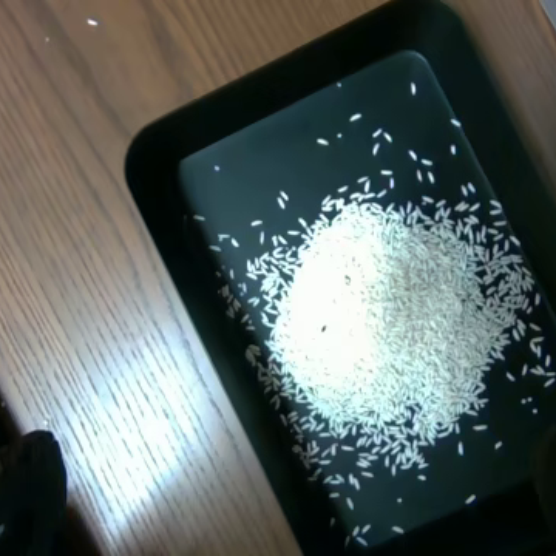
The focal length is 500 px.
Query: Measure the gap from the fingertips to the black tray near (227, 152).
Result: 22.3 centimetres
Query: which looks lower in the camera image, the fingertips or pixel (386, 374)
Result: the fingertips
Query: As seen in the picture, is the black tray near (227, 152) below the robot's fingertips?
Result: no
